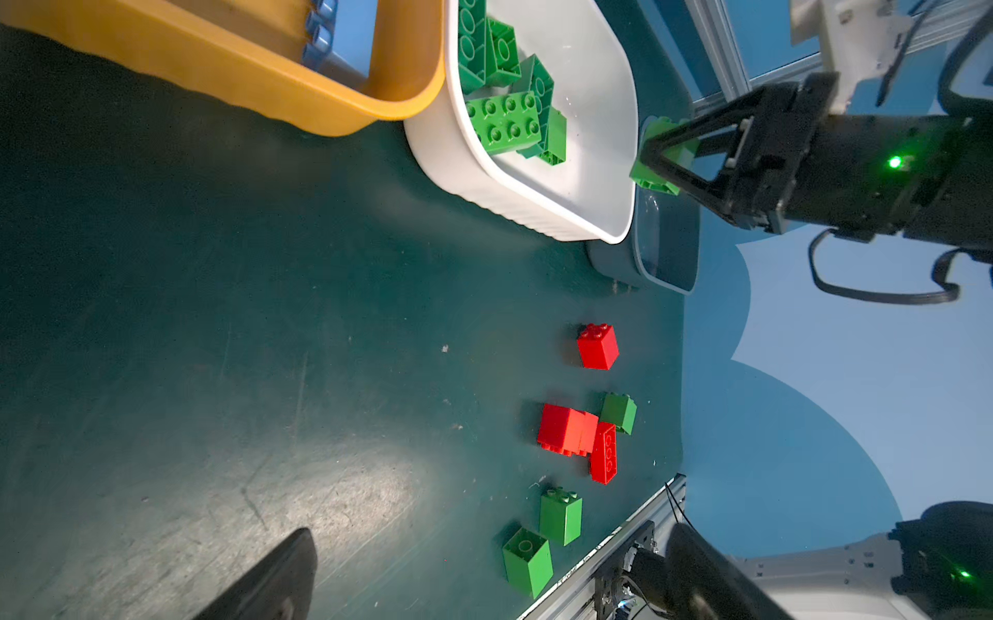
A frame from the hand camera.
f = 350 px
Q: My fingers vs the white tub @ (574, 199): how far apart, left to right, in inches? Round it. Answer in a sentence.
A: Measured sideways from the fingers, the position of the white tub @ (574, 199) is 4 in right.
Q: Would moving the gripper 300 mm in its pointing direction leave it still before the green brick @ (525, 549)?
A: no
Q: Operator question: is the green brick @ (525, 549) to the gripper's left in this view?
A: no
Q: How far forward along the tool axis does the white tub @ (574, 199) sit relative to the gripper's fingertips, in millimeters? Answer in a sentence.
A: Looking down the gripper's axis, the fingertips are behind the white tub @ (574, 199) by 333 mm.
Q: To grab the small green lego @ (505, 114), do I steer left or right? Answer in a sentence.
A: In the photo, the small green lego @ (505, 114) is found to the right of the gripper.
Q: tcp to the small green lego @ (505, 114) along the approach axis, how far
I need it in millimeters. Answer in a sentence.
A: The forward offset of the small green lego @ (505, 114) from the gripper's fingertips along the gripper's pointing direction is 227 mm.
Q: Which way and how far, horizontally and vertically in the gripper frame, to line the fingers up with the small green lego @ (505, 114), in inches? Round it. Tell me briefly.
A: Shift 1 in right and 4 in up.
